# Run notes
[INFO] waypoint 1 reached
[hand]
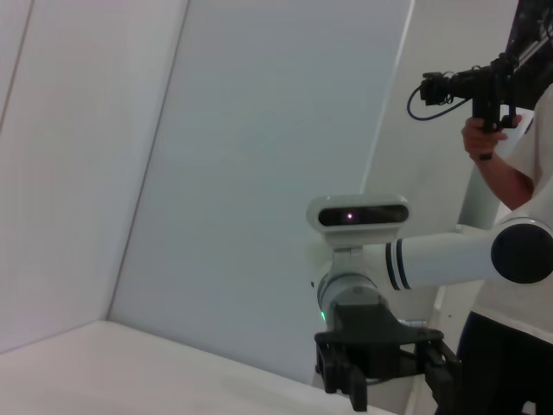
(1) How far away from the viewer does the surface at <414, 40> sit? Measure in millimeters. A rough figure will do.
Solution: It's 2015 mm away.
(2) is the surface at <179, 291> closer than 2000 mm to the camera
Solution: yes
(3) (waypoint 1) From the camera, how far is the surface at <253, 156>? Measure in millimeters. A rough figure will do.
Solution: It's 975 mm away.
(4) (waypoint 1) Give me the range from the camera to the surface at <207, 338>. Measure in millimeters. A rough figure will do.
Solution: About 981 mm.
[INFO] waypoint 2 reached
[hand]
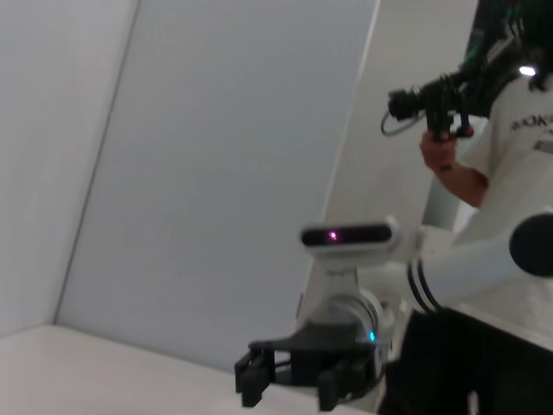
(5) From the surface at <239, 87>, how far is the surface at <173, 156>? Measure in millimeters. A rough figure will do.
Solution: Around 164 mm, point to point.
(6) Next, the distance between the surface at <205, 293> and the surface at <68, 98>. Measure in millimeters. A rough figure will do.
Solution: roughly 377 mm
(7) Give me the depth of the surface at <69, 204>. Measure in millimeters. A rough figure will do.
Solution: Estimated at 864 mm.
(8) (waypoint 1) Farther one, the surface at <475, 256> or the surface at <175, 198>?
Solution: I think the surface at <175, 198>.
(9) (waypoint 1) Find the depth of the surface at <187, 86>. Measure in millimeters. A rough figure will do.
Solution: Depth: 995 mm.
